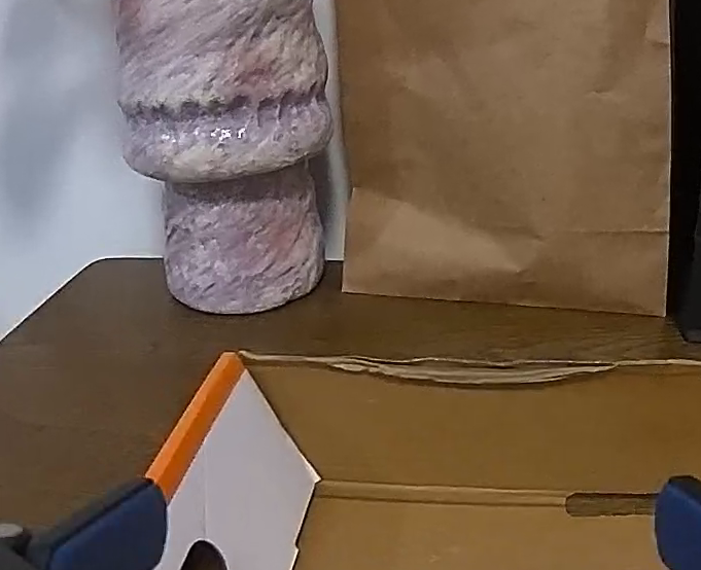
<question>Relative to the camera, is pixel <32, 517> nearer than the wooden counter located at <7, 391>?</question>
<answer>Yes.</answer>
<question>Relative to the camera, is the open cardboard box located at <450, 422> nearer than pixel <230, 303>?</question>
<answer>Yes.</answer>
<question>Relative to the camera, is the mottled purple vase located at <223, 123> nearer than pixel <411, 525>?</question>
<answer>No.</answer>
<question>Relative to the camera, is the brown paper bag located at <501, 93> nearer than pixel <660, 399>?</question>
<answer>No.</answer>
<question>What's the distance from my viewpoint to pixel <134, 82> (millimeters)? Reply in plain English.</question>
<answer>The distance from the camera to pixel <134, 82> is 434 mm.</answer>
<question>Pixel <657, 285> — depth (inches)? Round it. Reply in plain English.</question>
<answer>The z-distance from the camera to pixel <657, 285> is 18 in.</answer>
